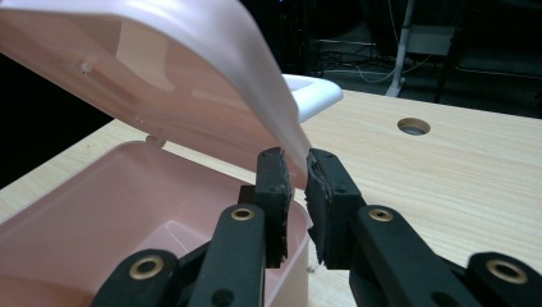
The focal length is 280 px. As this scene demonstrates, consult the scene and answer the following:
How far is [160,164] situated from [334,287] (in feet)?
0.697

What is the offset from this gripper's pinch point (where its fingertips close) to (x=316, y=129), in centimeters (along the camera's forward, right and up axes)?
(35.9, 6.9, 4.6)

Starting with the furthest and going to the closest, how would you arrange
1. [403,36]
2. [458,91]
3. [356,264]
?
[458,91] > [403,36] > [356,264]

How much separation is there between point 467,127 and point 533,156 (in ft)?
0.293

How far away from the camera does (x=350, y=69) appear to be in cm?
204.0

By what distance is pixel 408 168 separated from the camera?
382 millimetres

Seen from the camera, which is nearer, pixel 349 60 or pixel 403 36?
pixel 403 36

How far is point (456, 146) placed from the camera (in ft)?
1.325

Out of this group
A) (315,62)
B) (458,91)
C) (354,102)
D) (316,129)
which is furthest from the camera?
(315,62)

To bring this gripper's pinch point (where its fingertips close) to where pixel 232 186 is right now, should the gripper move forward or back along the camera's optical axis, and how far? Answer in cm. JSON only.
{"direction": "forward", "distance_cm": 12.2}

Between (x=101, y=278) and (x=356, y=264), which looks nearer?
(x=356, y=264)

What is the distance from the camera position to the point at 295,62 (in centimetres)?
194.7

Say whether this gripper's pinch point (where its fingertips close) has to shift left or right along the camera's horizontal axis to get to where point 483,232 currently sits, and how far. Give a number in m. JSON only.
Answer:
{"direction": "right", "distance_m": 0.222}

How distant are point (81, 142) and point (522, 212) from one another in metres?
0.681

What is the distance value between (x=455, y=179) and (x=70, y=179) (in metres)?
0.433

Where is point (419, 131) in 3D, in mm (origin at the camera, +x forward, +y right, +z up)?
(461, 249, 36)

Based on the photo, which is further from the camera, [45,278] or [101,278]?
[101,278]

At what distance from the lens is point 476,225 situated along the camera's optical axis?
30.5 cm

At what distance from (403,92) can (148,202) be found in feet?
5.770

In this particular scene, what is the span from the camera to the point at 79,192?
10.00 inches

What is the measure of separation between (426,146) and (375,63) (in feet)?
6.088

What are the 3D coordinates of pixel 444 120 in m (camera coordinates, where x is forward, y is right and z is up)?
(0.455, 0.286, 0.053)

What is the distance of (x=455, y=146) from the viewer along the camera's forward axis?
40.4 centimetres

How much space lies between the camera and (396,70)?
5.380 feet

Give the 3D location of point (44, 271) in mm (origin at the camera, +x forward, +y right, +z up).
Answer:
(244, -200, -105)

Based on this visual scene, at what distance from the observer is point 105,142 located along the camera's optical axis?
0.514m

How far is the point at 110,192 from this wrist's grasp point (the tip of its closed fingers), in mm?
240
